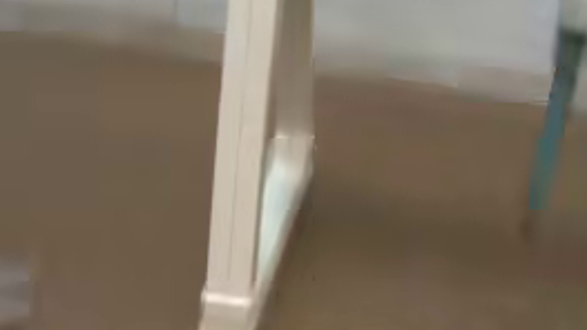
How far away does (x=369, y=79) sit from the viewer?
1.940 feet

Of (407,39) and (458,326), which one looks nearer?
(458,326)

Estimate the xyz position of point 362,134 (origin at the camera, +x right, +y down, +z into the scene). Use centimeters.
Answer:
(5.0, -2.2, 51.7)

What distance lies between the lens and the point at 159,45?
62.2cm

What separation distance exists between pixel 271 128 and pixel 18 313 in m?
0.148

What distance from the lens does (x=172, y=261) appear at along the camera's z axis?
1.295ft

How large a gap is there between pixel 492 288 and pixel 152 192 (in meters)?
0.204

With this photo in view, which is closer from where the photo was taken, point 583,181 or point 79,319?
point 79,319

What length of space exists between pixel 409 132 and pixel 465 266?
147 mm

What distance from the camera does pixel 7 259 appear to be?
392 millimetres

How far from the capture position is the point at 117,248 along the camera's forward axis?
40.2 cm

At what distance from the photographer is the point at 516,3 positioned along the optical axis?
0.592 m

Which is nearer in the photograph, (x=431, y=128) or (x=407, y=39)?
(x=431, y=128)

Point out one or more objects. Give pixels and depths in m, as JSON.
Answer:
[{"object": "stand", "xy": [264, 45], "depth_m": 0.307}]

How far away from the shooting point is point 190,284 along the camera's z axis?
1.254ft

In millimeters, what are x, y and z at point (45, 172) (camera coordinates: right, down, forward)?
(-146, 4, 459)

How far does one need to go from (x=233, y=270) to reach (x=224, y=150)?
0.059 metres

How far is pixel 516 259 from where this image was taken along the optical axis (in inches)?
15.98
